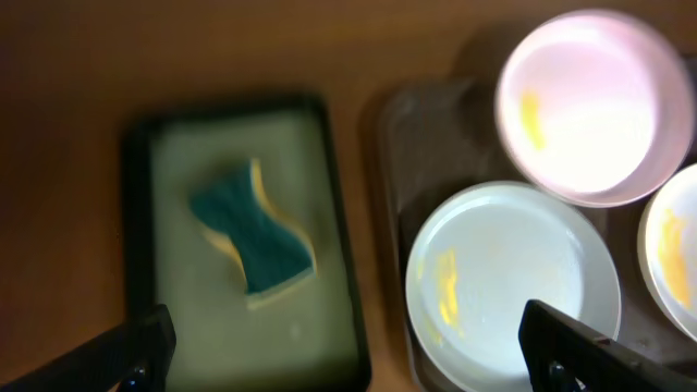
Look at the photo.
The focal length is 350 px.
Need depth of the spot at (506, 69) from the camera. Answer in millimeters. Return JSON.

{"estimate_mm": 334}

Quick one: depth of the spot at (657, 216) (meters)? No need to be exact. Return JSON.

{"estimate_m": 0.34}

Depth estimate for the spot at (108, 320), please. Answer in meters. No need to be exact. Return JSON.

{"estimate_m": 0.32}

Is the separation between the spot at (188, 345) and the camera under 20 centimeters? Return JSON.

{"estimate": false}

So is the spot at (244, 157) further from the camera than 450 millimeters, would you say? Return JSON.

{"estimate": false}

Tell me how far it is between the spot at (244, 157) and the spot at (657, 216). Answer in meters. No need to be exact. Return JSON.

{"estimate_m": 0.41}

